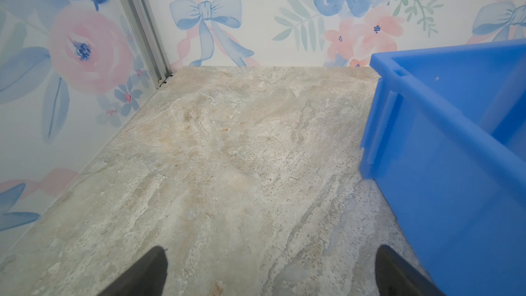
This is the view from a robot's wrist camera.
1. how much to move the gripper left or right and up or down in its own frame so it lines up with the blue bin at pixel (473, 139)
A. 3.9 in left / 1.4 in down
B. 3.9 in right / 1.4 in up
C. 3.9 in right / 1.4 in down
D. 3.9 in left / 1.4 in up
B
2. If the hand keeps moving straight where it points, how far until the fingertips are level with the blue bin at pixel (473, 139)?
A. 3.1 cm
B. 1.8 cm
A
